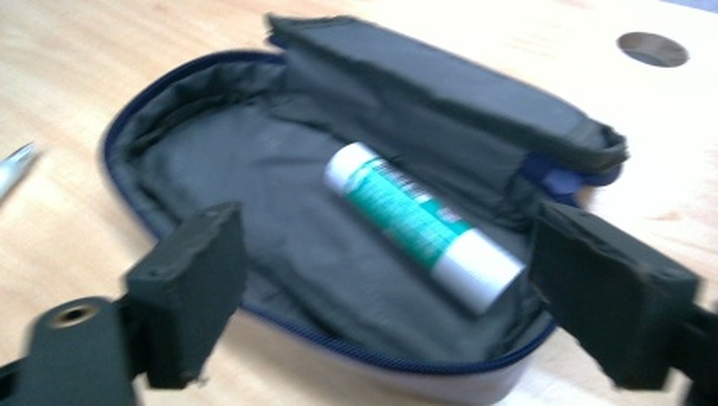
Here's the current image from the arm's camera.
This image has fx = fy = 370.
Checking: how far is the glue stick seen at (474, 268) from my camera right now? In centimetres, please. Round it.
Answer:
~15 centimeters.
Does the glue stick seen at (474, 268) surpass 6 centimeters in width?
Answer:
No.
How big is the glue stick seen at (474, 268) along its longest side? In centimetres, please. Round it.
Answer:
~10 centimeters.
